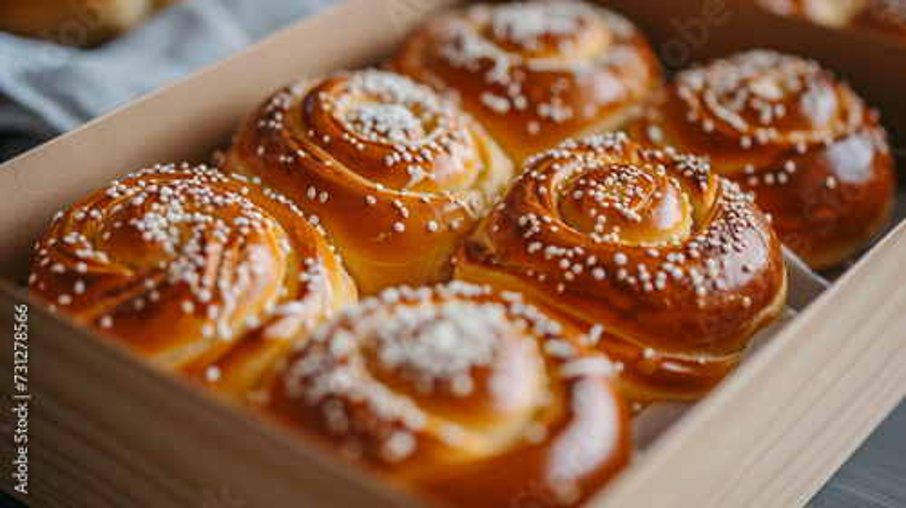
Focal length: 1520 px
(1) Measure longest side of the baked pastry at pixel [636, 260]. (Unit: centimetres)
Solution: The maximum extent of the baked pastry at pixel [636, 260] is roughly 9.0 centimeters.
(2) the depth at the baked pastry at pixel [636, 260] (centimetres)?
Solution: Relative to the camera, the baked pastry at pixel [636, 260] sits at a depth of 46.0 centimeters.
